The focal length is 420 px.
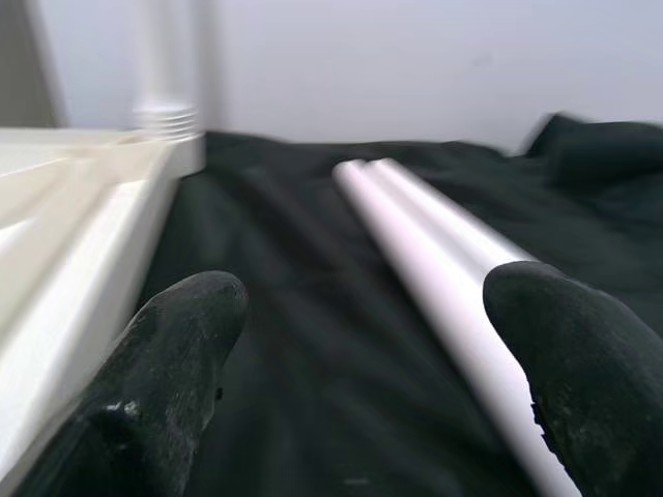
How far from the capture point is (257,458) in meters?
0.153

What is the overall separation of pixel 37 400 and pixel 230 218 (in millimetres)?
192

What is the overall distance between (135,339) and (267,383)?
128 mm

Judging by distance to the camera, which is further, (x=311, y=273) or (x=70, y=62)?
(x=70, y=62)

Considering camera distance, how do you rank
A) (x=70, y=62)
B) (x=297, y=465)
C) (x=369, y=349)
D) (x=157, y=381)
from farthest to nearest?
(x=70, y=62)
(x=369, y=349)
(x=297, y=465)
(x=157, y=381)

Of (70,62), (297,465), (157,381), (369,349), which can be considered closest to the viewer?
(157,381)

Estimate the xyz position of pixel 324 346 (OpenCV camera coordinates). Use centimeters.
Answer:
(-0.3, 5.2, 21.1)

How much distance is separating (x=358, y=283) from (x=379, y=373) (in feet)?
0.252

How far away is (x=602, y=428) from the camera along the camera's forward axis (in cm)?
6.2

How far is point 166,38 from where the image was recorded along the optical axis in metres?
0.418

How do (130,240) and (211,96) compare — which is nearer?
(130,240)

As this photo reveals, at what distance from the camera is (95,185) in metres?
0.336

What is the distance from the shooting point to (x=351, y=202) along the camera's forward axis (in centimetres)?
37.6

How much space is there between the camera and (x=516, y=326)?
0.087 meters

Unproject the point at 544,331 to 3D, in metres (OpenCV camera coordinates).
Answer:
(0.039, 0.016, 0.076)

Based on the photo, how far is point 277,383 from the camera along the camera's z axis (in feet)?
0.614

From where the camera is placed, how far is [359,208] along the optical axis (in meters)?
0.357

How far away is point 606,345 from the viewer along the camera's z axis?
0.064 m

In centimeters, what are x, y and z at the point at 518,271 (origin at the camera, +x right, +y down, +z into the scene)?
(4.1, 0.6, 9.1)

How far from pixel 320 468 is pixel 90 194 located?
281mm

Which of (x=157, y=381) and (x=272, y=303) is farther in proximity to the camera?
(x=272, y=303)

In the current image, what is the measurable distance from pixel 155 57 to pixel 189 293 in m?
0.422

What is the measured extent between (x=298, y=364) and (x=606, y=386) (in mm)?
152
